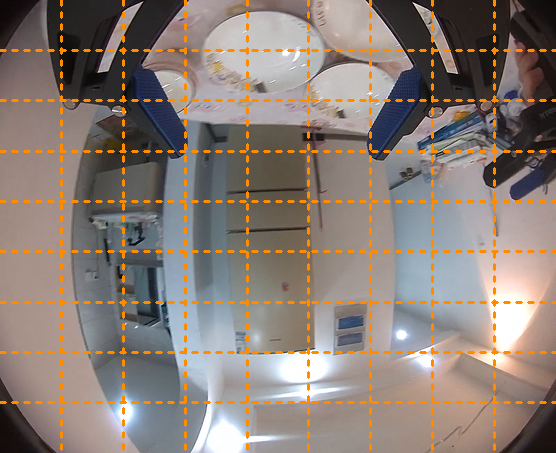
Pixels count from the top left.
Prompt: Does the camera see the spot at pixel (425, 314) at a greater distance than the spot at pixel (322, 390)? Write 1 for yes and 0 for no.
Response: 1

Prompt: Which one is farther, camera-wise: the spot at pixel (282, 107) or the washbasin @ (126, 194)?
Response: the washbasin @ (126, 194)

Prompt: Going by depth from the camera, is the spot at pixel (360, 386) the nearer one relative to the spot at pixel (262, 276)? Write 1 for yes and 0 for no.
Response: 0

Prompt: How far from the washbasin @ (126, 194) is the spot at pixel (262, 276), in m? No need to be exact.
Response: approximately 1.2 metres

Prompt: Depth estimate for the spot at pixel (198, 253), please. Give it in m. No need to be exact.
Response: approximately 1.5 metres

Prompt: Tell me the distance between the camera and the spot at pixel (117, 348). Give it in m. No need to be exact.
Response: approximately 1.5 metres

